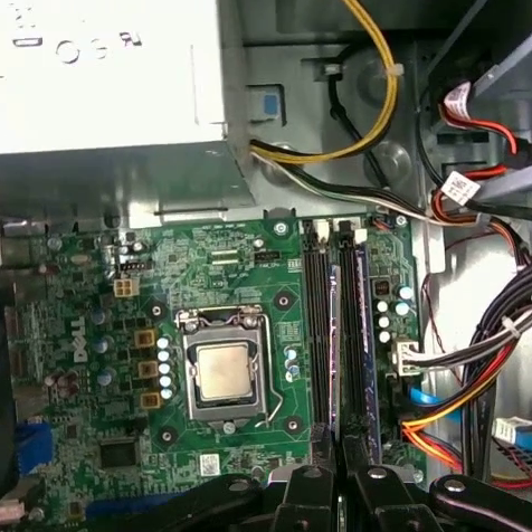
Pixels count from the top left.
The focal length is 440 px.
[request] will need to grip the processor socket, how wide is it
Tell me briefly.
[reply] That'd be about 1.8 in.
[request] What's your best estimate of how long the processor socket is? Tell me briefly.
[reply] Around 2.6 in, longest side.
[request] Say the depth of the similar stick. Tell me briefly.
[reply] It's 9.7 in away.
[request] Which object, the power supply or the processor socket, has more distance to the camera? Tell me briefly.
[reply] The processor socket, I'd say.
